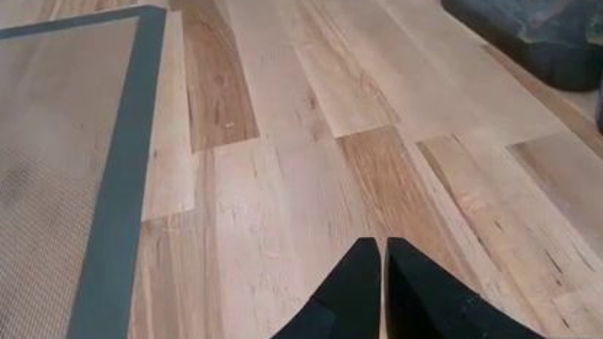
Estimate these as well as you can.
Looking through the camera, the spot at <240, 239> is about 242 millimetres away.
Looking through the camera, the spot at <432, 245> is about 222 millimetres away.
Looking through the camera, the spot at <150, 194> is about 277 millimetres away.
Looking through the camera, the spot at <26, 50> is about 444 millimetres away.
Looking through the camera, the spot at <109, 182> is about 290 millimetres away.
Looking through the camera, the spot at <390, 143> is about 283 millimetres away.
